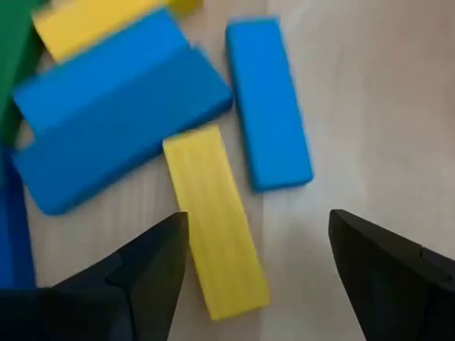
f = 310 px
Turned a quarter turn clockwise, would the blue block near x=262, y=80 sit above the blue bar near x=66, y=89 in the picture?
no
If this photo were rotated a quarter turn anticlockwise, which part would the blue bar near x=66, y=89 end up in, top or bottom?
bottom
